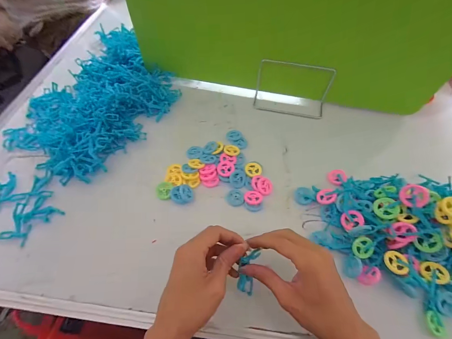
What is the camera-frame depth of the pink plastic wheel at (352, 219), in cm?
34.1
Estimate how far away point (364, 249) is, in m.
0.321
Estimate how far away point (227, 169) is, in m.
0.405
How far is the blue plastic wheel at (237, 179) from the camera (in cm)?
39.7
